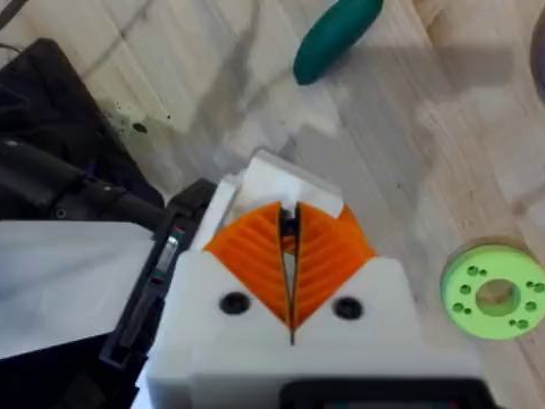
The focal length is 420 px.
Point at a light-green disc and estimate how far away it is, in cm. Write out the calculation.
Pixel: (501, 318)
Endpoints: (496, 244), (496, 339)
Size in the image = 339 − 244 = 95 px
Real size ≈ 8.9 cm
Distance from the camera = focal length × real size ÷ size in the image = 420 × 8.9 ÷ 95 = 39.3 cm
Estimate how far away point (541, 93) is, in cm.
33.6
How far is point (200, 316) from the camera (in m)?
0.130
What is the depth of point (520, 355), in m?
0.402
